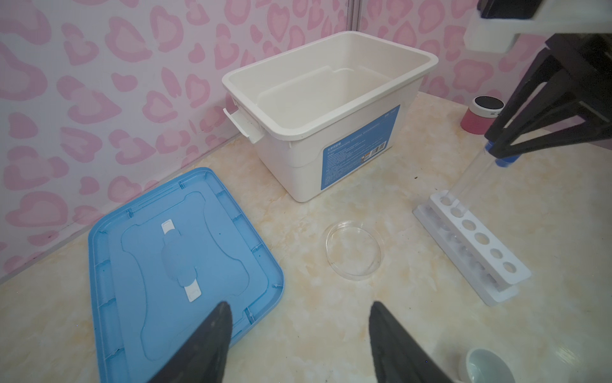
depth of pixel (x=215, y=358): 0.078 meters.
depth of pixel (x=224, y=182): 0.468 meters.
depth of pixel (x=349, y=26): 0.713 meters.
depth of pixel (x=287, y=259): 0.350 meters.
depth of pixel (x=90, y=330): 0.308 meters.
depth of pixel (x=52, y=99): 0.337 meters.
